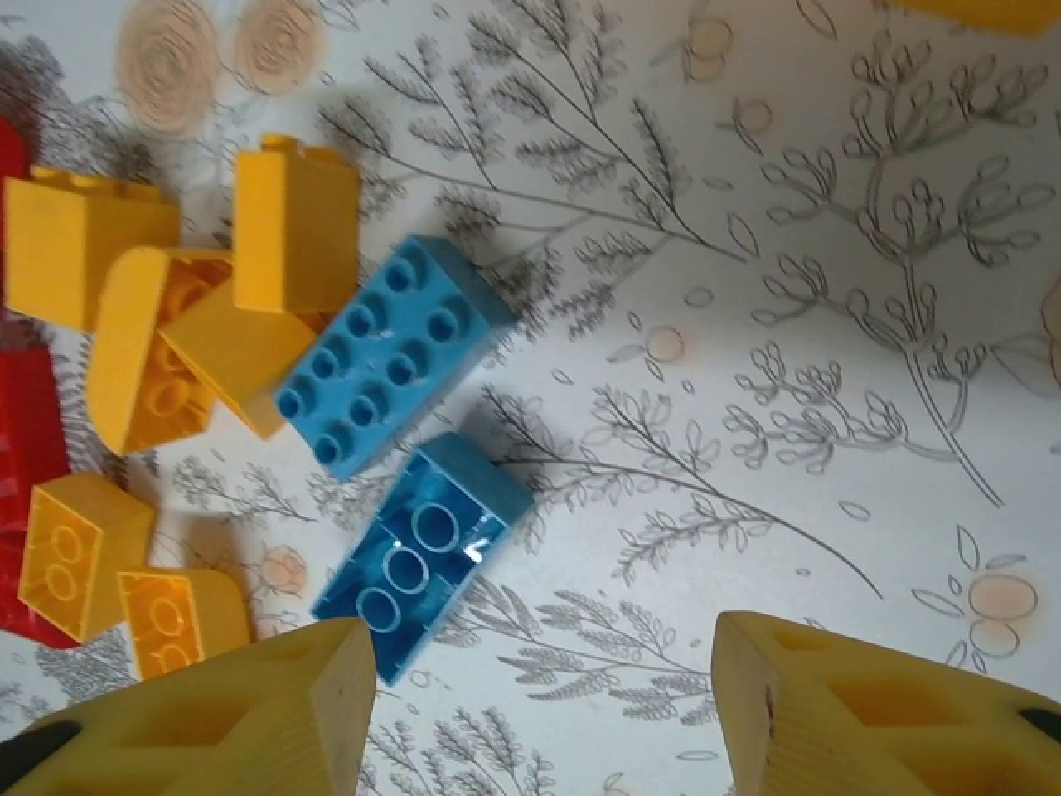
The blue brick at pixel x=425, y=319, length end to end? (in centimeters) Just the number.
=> 6.5
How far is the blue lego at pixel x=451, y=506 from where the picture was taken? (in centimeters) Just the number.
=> 16.3
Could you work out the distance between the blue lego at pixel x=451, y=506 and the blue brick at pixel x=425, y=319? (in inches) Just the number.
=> 1.9
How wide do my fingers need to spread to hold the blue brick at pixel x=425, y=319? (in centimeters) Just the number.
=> 3.2
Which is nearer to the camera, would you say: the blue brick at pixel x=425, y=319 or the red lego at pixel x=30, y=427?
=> blue brick
